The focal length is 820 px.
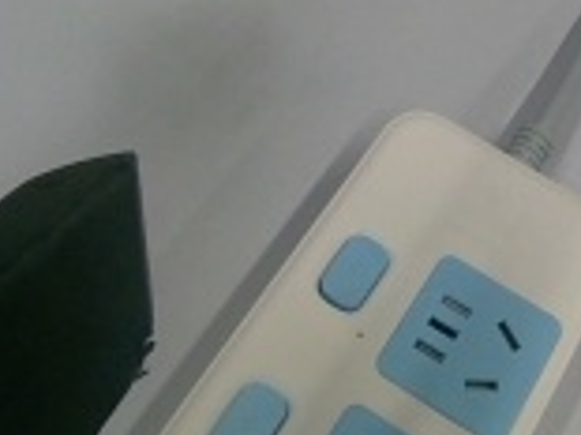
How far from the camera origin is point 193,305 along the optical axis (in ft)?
0.76

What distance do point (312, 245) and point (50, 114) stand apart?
0.10 metres

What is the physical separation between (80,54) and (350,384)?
0.451ft

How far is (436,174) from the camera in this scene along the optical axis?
20.9 centimetres

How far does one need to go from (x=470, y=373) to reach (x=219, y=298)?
2.94 inches

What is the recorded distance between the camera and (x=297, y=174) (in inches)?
9.59

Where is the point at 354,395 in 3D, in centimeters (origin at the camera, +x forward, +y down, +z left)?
(19.0, 4.0, -1.5)

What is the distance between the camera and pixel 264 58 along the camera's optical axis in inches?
10.19

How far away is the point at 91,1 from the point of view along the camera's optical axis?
0.882 feet

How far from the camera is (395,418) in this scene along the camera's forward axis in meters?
0.19

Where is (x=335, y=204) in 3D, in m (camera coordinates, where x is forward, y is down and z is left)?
(0.208, -0.004, -0.012)

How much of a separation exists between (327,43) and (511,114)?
0.207 feet

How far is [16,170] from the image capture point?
247 mm

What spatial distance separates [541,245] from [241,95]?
105 mm

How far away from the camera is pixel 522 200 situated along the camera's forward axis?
0.674 ft

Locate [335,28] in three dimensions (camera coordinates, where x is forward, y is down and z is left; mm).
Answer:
(262, -62, -15)

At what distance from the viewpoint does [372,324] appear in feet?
0.64

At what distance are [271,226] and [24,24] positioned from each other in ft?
0.34
